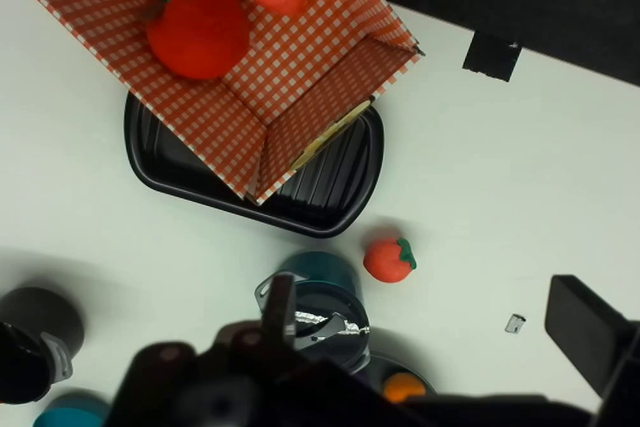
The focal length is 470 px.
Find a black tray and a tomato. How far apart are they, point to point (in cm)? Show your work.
Black tray: at (316, 205), depth ≈ 52.5 cm
Tomato: at (390, 264), depth ≈ 50.5 cm
Gap across the image ≈ 10.3 cm
Depth gap = 52.5 - 50.5 = 2.0 cm
Straight-line distance = sqrt(gap across the image^2 + depth gap^2) = sqrt(10.3^2 + 2.0^2) = 10.5 cm
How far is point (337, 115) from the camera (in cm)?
36.6
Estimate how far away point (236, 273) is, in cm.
56.5
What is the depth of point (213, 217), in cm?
53.5
